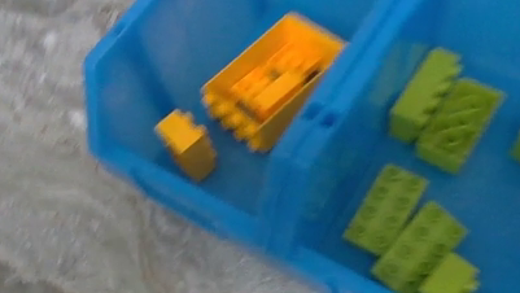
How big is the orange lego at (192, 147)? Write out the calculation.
Real size ≈ 5.5 cm
Edges: (168, 115), (210, 171)
Size in pixels = √((210 − 168)² + (171 − 115)²) = 70 px
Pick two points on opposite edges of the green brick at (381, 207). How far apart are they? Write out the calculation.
Real size ≈ 3.2 cm
Edges: (364, 197), (406, 221)
Size in pixels = √((406 − 364)² + (221 − 197)²) = 48 px
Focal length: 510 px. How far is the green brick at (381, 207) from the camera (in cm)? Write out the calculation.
Distance from the camera = focal length × real size / size in pixels = 510 × 3.2 / 48 = 34.0 cm
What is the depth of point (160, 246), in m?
0.379
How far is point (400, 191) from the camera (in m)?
0.349
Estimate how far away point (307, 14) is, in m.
0.444
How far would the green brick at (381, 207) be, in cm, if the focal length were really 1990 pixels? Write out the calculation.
Distance from the camera = focal length × real size / size in pixels = 1990 × 3.2 / 48 = 132.7 cm
